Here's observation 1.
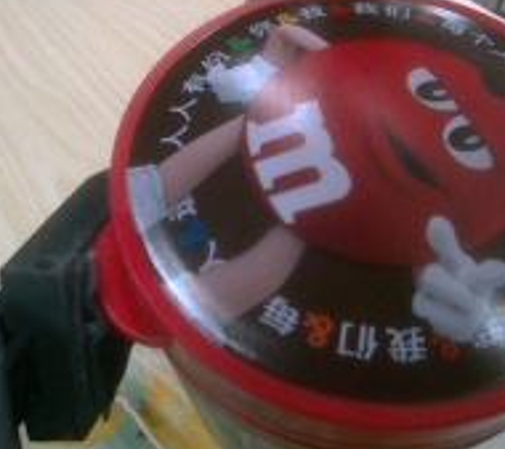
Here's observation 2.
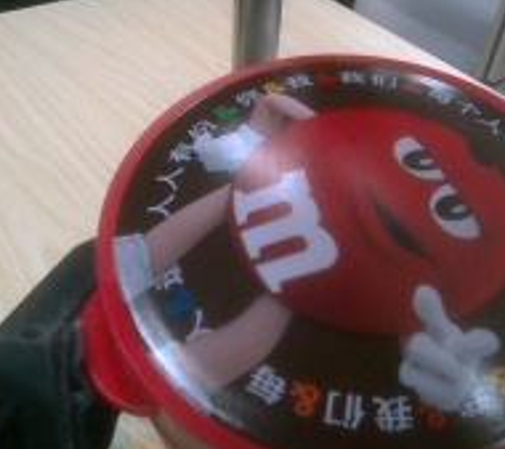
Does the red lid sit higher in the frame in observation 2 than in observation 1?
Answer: no
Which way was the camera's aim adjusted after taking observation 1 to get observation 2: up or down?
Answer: up
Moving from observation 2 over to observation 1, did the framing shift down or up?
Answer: down
